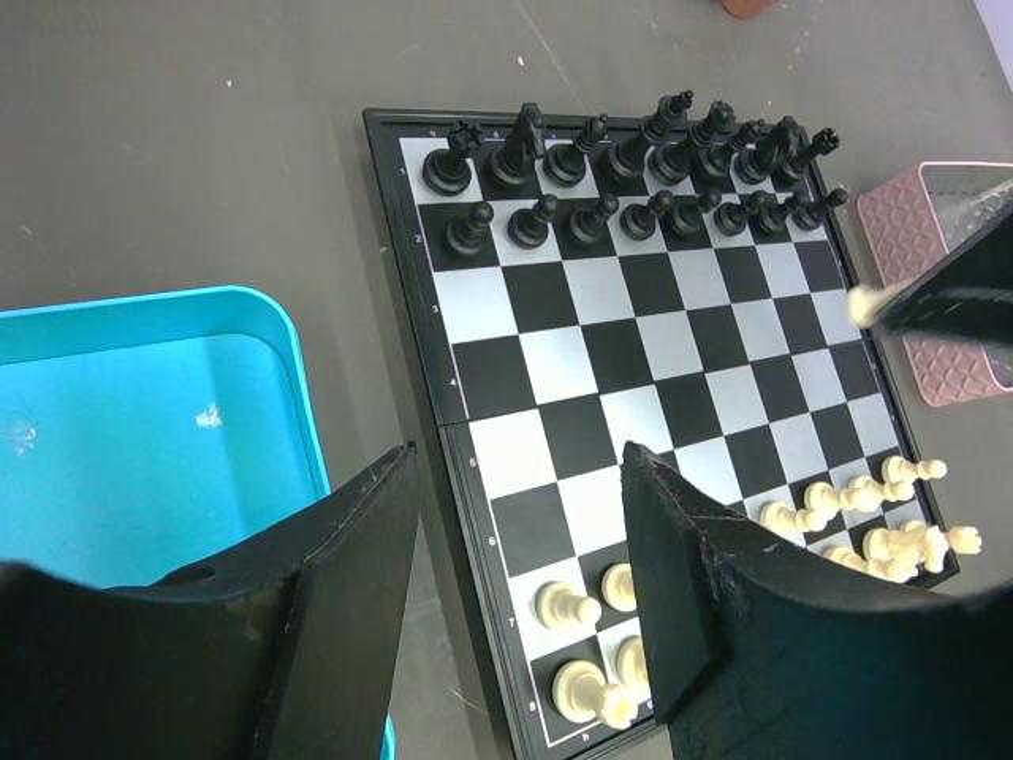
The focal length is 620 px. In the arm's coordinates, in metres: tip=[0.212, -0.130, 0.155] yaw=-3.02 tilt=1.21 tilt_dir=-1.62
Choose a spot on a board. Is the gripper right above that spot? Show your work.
Board: pixel (708, 349)
Going straight down, the gripper lands at: (389, 513)
Gap right in the image ≈ 0.169 m
Gap up in the image ≈ 0.095 m
Image right, in the arm's axes = (cos(yaw), sin(yaw)) = (cos(-3.02), sin(-3.02)) = (-0.993, -0.121)
Image up, in the arm's axes = (-sin(yaw), cos(yaw)) = (0.121, -0.993)
Move = gap right * image right + gap up * image up = 0.169 * (-0.993, -0.121) + 0.095 * (0.121, -0.993) = (-0.156, -0.115) m
New position = tip + move = (0.212, -0.130) + (-0.156, -0.115) = (0.056, -0.245) m
Length of the move = sqrt((-0.156)^2 + (-0.115)^2) = 0.194 m
Lined up (within 0.02 m)? 0.194 >= 0.02, so no
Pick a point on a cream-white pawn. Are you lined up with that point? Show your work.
Cream-white pawn: pixel (581, 695)
Going straight down, the gripper lands at: (389, 513)
Gap right in the image ≈ 0.076 m
Gap up in the image ≈ -0.074 m
Image right, in the arm's axes = (cos(yaw), sin(yaw)) = (cos(-3.02), sin(-3.02)) = (-0.993, -0.121)
Image up, in the arm's axes = (-sin(yaw), cos(yaw)) = (0.121, -0.993)
Move = gap right * image right + gap up * image up = 0.076 * (-0.993, -0.121) + (-0.074) * (0.121, -0.993) = (-0.084, 0.064) m
New position = tip + move = (0.212, -0.130) + (-0.084, 0.064) = (0.128, -0.066) m
Length of the move = sqrt((-0.084)^2 + 0.064^2) = 0.106 m
Lined up (within 0.02 m)? 0.106 >= 0.02, so no
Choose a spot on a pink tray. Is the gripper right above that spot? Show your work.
Pink tray: pixel (915, 217)
Going straight down, the gripper lands at: (389, 513)
Gap right in the image ≈ 0.343 m
Gap up in the image ≈ 0.210 m
Image right, in the arm's axes = (cos(yaw), sin(yaw)) = (cos(-3.02), sin(-3.02)) = (-0.993, -0.121)
Image up, in the arm's axes = (-sin(yaw), cos(yaw)) = (0.121, -0.993)
Move = gap right * image right + gap up * image up = 0.343 * (-0.993, -0.121) + 0.210 * (0.121, -0.993) = (-0.315, -0.250) m
New position = tip + move = (0.212, -0.130) + (-0.315, -0.250) = (-0.103, -0.380) m
Length of the move = sqrt((-0.315)^2 + (-0.250)^2) = 0.402 m
Lined up (within 0.02 m)? 0.402 >= 0.02, so no
